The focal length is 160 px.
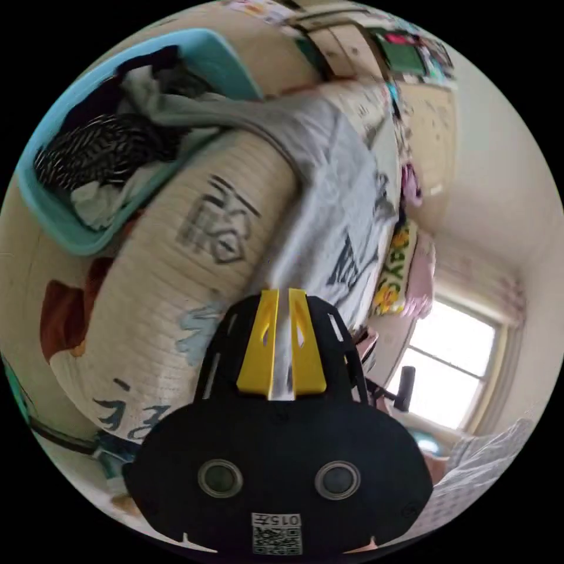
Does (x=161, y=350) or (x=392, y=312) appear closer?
(x=161, y=350)

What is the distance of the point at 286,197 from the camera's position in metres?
0.18

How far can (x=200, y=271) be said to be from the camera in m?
0.13

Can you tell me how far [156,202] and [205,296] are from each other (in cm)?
9.5

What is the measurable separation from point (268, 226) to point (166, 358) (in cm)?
16.4

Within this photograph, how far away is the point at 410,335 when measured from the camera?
1.69 meters

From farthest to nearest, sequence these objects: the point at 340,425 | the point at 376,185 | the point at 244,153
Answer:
the point at 376,185, the point at 244,153, the point at 340,425

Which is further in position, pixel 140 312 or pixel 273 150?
pixel 273 150

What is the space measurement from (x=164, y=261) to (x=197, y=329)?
0.07m

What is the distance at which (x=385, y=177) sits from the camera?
1.345 feet

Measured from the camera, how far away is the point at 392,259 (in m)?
1.39

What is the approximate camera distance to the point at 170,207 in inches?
4.30

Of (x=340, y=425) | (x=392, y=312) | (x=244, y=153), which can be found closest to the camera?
(x=340, y=425)

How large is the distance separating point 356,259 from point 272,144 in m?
0.37

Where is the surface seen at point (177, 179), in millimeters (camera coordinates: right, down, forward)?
(-95, -97, 109)

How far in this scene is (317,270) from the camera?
0.25m

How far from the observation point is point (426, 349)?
5.220ft

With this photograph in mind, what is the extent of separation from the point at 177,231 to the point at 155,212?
0.03m

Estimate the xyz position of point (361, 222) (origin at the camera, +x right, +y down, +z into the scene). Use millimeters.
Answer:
(195, -168, 375)

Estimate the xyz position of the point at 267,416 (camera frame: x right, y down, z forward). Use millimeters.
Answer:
(-6, 43, 46)

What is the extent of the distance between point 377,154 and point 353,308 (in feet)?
1.88

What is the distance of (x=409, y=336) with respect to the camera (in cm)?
167.6
